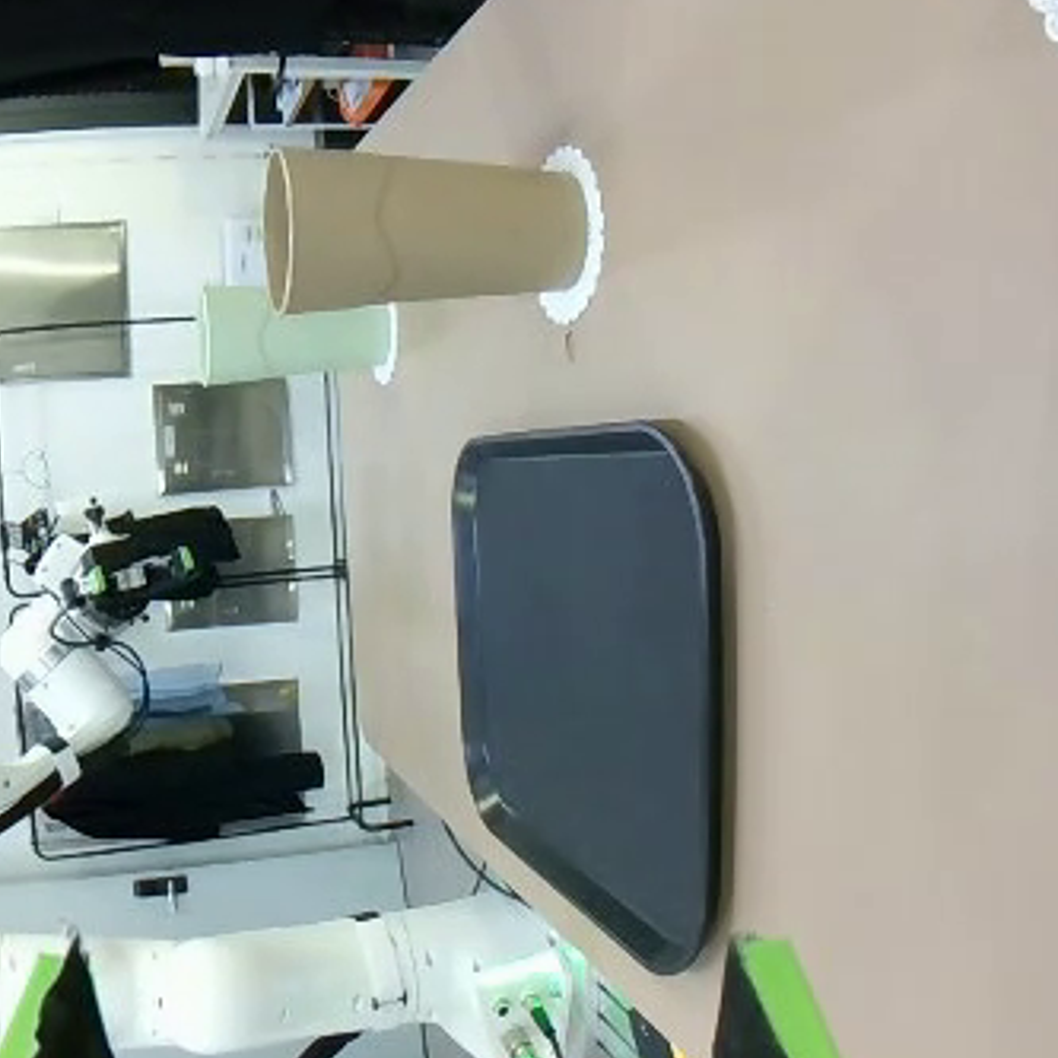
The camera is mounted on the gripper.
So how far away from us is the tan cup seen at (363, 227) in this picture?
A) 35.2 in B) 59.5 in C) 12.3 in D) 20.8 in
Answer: D) 20.8 in
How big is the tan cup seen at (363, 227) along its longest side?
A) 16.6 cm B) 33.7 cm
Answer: A) 16.6 cm
